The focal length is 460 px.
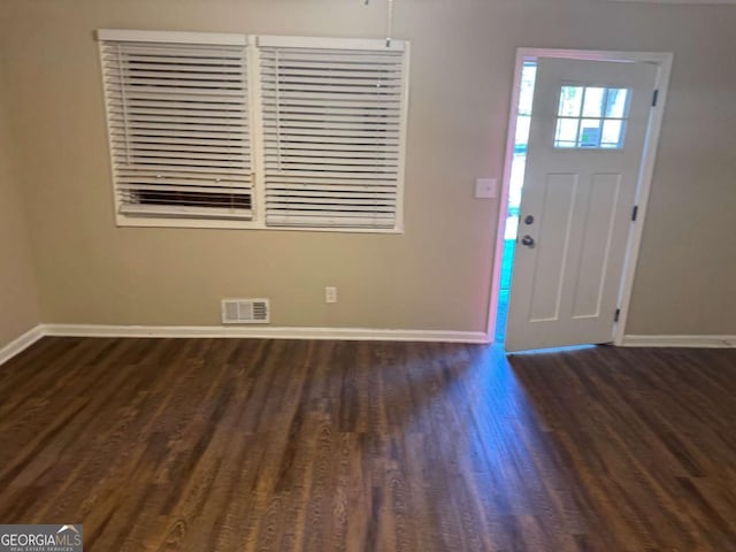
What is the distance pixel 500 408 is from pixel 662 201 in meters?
2.02

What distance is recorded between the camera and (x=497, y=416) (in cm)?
271

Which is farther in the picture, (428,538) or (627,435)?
(627,435)

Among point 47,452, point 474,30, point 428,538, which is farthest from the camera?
point 474,30

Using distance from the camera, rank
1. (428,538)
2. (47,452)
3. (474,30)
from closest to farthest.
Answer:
(428,538) < (47,452) < (474,30)

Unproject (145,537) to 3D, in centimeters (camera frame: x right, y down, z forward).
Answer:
(-88, 103, 183)

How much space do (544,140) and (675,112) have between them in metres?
1.00

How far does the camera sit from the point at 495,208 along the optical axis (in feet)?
11.2

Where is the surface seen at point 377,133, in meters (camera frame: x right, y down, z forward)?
(0.07, -1.00, 3.26)

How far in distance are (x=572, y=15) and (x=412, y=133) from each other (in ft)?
4.21

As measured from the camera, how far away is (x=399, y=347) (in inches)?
140

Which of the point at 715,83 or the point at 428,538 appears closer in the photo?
the point at 428,538

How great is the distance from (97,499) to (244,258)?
6.10 feet

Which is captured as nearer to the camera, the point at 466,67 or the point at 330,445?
the point at 330,445

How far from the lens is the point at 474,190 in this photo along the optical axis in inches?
133

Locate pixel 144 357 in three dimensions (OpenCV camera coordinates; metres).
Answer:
(-1.59, 0.58, 3.29)

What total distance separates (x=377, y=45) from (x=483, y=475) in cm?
268

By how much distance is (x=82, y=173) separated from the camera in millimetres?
3275

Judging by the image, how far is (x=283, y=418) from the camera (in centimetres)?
264

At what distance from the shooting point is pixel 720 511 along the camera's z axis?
6.75 feet

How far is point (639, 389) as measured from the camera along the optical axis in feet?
10.1

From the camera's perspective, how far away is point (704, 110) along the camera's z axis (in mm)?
3260

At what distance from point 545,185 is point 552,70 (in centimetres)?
74
